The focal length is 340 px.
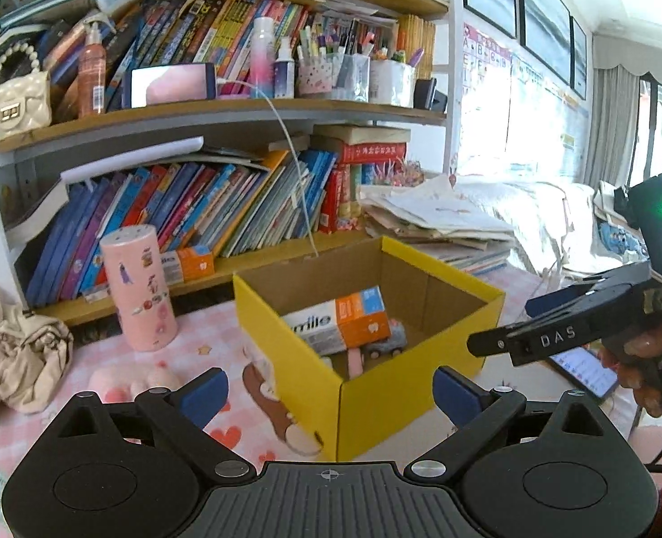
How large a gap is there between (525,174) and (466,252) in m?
1.536

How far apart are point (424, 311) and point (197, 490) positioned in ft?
1.457

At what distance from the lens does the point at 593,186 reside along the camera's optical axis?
259.5cm

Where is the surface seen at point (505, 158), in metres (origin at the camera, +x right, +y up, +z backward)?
(0.911, 0.595, -1.531)

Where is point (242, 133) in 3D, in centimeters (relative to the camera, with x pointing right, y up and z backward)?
(-19.1, 29.3, -66.7)

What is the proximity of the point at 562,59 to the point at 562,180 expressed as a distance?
1.003 m

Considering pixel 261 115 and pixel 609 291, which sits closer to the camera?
pixel 609 291

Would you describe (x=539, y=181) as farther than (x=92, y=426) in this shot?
Yes

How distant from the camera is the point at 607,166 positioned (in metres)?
2.504

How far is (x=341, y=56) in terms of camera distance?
507mm

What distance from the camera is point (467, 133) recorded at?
4.174 ft

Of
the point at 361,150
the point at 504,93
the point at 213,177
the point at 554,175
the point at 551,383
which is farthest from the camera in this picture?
the point at 554,175

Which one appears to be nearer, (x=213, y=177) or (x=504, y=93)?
(x=213, y=177)

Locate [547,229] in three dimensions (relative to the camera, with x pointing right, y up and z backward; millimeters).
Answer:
(1070, 213, -1410)

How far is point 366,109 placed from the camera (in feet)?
1.980

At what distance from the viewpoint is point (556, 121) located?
5.992ft

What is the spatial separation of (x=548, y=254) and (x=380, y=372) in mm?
1521

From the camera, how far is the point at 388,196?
0.731 meters

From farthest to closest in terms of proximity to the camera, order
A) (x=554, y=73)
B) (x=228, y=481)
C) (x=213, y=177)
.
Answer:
(x=554, y=73) → (x=213, y=177) → (x=228, y=481)

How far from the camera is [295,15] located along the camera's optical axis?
507mm

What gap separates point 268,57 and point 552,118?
219.2 cm

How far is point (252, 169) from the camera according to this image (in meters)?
0.604

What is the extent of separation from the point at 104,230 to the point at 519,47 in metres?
1.957
